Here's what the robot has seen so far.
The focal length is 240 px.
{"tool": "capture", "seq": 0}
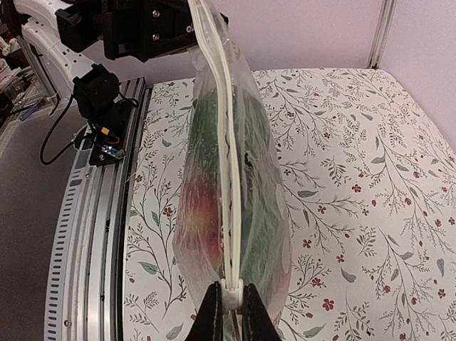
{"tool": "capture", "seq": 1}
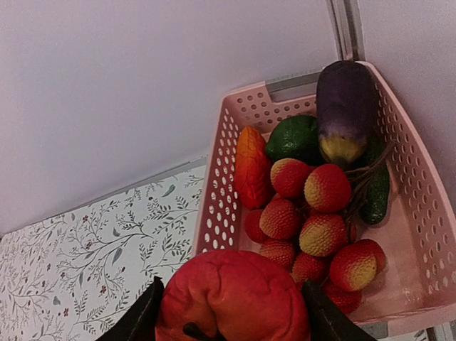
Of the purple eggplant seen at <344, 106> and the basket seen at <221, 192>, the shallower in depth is the purple eggplant.
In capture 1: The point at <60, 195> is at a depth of 464 millimeters.
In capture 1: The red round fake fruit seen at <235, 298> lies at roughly 69 millimeters from the camera.
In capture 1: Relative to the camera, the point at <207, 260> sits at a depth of 81 millimeters.
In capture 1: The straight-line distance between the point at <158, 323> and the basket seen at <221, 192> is 194 millimeters.
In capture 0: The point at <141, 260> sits 320 millimeters from the camera.
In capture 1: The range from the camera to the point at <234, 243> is 257 millimeters.
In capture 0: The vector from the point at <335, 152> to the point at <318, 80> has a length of 250 millimeters.
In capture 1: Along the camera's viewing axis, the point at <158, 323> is 70 millimeters out.
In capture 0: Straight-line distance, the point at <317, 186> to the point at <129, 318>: 347 millimeters.
